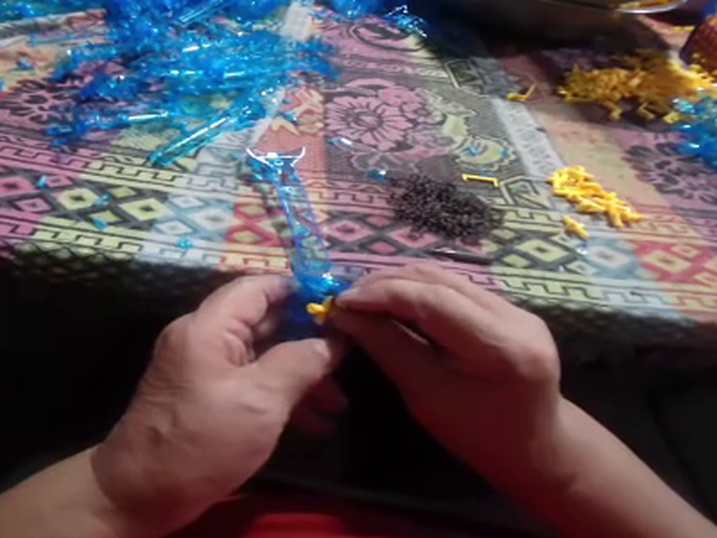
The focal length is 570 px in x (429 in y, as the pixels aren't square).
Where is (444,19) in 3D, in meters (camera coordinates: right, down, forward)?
(0.110, -0.380, 0.621)

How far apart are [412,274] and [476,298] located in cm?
2.8

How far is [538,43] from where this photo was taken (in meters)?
0.672

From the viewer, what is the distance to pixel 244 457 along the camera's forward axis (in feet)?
0.773

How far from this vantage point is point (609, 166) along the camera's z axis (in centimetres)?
54.5

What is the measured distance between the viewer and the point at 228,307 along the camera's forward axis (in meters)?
0.253

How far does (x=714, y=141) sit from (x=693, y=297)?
0.829 ft

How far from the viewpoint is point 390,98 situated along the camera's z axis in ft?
1.716

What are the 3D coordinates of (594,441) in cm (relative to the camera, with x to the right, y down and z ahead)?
(9.1, 8.5, 30.0)

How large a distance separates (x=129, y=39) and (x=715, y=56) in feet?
2.189

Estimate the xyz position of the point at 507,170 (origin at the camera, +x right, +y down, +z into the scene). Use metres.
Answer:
(0.123, -0.110, 0.499)

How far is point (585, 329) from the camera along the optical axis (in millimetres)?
433

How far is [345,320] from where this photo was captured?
28.1 cm

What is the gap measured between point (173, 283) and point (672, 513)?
25.3 cm

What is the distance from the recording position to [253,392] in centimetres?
24.2

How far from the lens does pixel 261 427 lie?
239 millimetres

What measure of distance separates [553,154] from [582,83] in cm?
17.1
